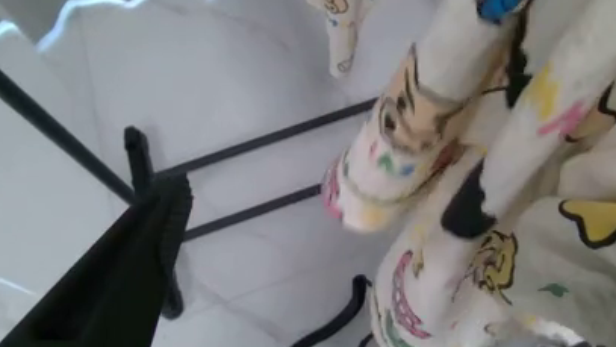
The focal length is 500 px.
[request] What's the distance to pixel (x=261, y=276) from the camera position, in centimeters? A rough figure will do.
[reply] 87 cm or so.
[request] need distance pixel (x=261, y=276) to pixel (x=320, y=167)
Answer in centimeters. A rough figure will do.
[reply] Somewhere around 24 cm.
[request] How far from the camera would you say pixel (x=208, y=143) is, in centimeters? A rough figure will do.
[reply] About 102 cm from the camera.
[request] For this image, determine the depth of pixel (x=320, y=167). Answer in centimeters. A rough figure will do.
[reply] Somewhere near 96 cm.
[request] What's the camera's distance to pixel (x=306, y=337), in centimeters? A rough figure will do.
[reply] Its depth is about 81 cm.
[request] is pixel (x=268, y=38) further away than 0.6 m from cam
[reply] yes
